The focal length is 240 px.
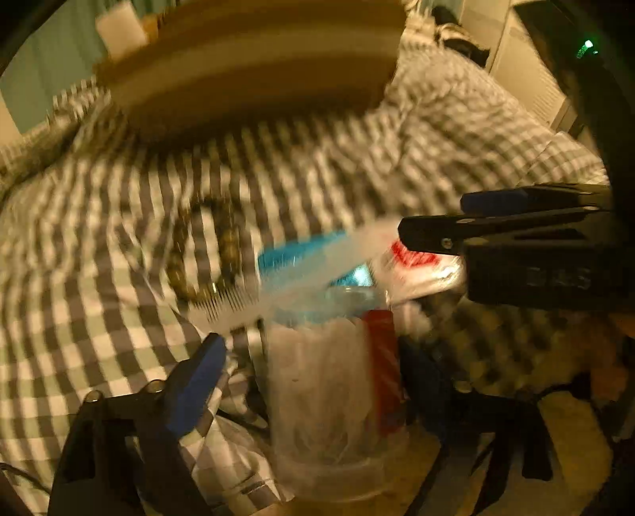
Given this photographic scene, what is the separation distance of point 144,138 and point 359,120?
0.225 meters

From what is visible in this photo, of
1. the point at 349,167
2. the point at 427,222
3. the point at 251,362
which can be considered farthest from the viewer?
the point at 349,167

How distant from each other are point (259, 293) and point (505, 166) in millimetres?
222

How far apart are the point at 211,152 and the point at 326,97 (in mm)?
132

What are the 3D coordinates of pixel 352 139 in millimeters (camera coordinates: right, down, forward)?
(45, -133, 217)

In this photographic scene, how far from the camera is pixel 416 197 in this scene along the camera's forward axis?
0.175m

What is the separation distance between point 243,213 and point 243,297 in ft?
0.222

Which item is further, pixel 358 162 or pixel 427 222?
pixel 358 162

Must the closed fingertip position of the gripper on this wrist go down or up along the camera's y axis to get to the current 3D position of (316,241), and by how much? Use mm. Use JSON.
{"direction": "up", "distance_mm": 56}

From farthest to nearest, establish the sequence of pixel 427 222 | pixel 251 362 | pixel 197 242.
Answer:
1. pixel 197 242
2. pixel 251 362
3. pixel 427 222

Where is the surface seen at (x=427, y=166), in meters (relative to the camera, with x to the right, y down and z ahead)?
(0.103, -0.091, 0.180)

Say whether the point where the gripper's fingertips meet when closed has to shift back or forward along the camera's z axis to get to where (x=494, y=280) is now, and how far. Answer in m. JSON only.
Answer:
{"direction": "back", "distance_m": 0.077}

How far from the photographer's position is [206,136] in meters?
0.211

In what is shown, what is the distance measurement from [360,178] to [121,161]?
8.80 inches

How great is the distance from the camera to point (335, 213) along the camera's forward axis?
18.3 centimetres

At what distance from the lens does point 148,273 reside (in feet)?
0.473

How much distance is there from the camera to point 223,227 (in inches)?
6.99

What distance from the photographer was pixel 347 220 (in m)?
0.182

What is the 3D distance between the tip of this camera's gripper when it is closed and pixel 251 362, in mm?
46

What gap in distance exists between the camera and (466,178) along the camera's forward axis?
160 mm

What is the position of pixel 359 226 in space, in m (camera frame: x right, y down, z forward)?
(0.039, -0.034, 0.178)

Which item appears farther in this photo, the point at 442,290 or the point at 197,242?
the point at 197,242

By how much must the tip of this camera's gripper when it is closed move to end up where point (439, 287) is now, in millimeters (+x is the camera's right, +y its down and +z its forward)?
(88, -25, 15)

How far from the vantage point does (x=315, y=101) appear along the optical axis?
210 millimetres

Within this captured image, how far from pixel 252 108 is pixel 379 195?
0.490ft

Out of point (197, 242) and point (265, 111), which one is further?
point (265, 111)

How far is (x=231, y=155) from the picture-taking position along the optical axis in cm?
21.3
